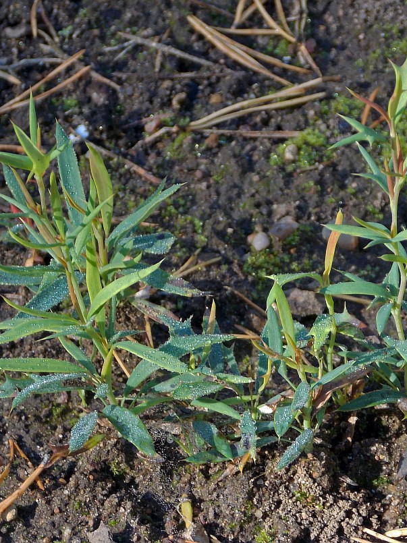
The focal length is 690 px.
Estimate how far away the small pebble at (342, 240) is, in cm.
273.6
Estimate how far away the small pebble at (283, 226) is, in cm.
273.4
